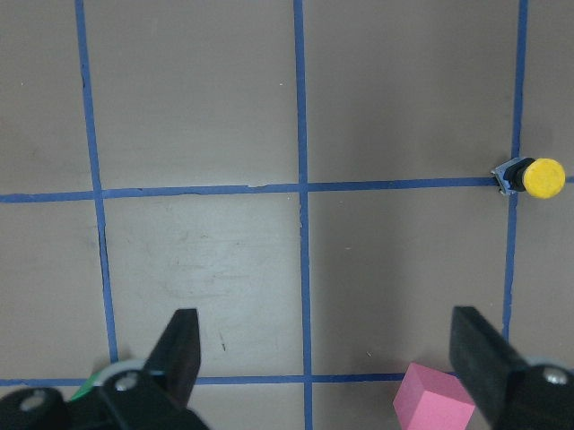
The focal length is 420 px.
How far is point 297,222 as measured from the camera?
48.9 centimetres

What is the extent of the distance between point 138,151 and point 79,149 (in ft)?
0.225

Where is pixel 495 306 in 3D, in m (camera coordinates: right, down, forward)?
(0.240, 0.111, 0.500)

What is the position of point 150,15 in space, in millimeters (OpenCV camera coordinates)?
(-157, -217, 458)

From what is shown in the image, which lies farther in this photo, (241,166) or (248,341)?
(248,341)

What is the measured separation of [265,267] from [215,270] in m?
0.060

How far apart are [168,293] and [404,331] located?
0.946 feet

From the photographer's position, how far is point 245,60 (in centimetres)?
46.3

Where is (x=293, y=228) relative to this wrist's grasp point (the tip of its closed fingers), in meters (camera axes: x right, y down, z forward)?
(-0.012, -0.021, 0.332)

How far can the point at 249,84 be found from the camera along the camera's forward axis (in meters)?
0.467

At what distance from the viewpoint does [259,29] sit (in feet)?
1.500

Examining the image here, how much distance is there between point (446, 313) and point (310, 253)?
17.8cm

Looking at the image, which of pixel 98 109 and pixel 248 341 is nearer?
pixel 98 109

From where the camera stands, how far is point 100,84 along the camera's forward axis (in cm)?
47.0

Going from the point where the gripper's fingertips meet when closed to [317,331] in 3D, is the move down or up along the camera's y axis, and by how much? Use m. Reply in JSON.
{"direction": "down", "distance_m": 0.104}

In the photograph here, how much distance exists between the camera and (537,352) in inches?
19.98

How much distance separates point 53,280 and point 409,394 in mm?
445

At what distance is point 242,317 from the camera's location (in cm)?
50.9

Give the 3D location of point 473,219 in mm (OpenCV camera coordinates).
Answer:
(207, 6, 484)

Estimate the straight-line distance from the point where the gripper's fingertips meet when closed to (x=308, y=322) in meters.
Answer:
0.361

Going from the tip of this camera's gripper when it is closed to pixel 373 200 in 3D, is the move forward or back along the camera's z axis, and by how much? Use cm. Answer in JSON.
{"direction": "forward", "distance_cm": 32.4}

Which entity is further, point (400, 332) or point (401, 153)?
point (400, 332)

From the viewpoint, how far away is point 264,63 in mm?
463

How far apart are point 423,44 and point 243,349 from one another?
0.411 meters

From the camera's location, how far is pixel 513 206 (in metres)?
0.481
